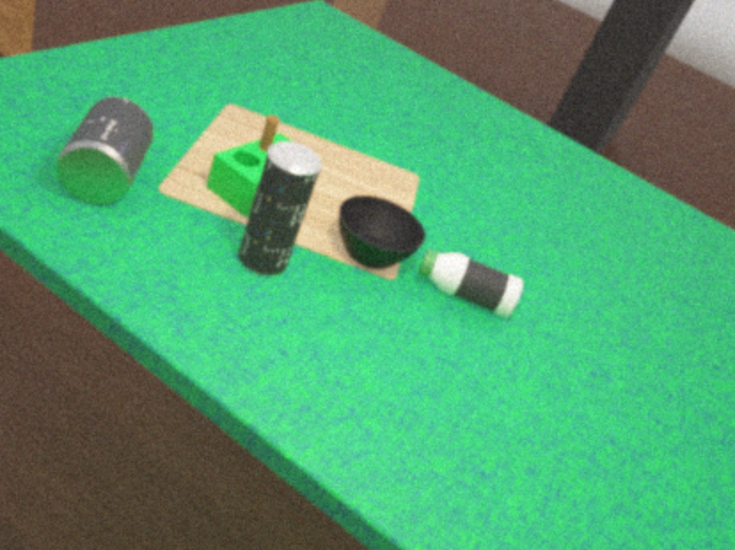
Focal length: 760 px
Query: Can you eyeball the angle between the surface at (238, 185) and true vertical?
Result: Approximately 1 degree
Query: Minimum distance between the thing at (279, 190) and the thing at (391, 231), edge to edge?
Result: Approximately 58 mm
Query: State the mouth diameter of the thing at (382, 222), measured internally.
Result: Approximately 97 mm
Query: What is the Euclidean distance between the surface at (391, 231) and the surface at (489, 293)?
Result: Approximately 137 mm
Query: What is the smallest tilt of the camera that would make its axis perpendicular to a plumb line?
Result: Approximately 35 degrees
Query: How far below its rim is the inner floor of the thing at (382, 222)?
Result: Approximately 41 mm
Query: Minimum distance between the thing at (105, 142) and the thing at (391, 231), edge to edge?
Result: Approximately 215 mm
